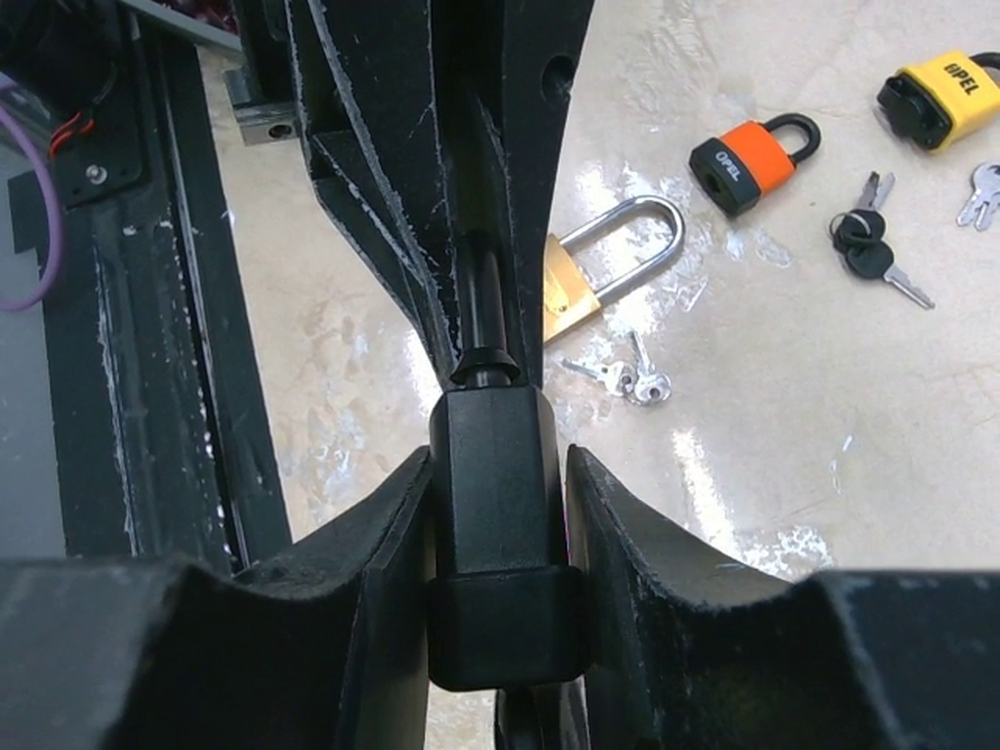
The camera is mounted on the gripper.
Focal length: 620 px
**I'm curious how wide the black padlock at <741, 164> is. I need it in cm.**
4.2

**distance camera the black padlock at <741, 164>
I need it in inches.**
13.6

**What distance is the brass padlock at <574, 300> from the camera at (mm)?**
358

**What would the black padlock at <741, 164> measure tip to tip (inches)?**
2.9

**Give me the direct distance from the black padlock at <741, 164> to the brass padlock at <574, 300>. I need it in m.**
0.121

